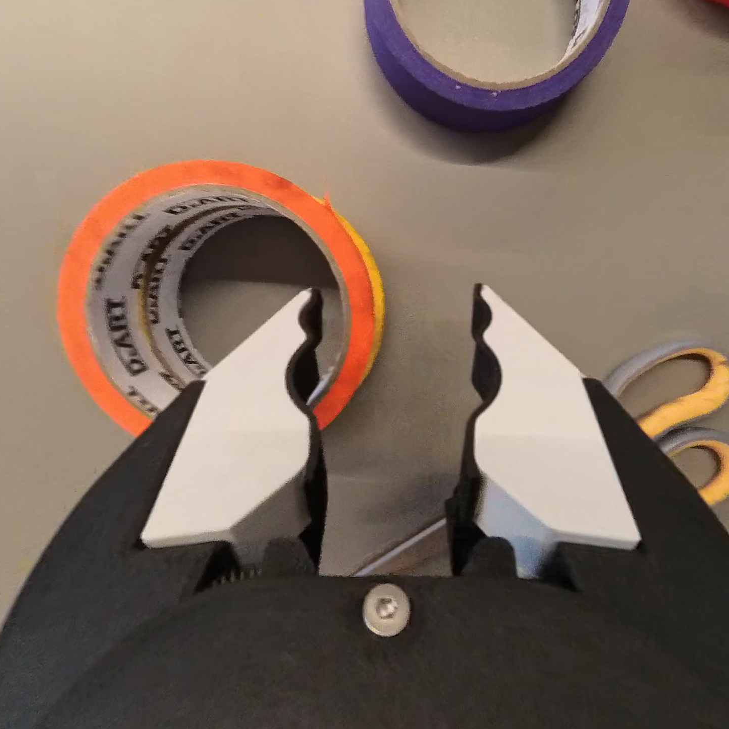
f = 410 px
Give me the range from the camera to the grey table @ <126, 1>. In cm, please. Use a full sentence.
The grey table @ <126, 1> has a depth from the camera of 15.1 cm.
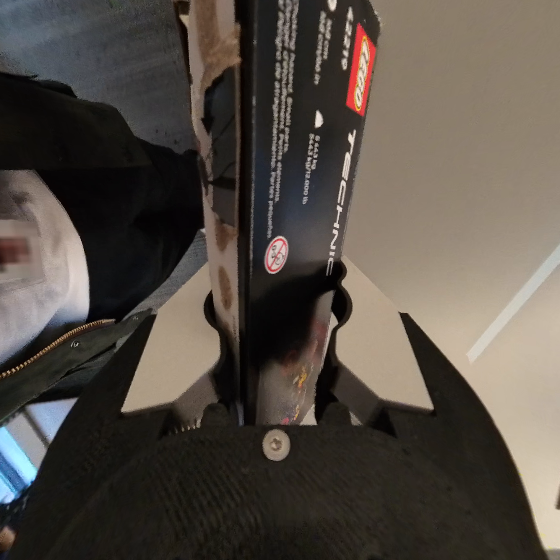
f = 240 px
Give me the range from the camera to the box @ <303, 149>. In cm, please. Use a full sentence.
The box @ <303, 149> has a depth from the camera of 7.4 cm.
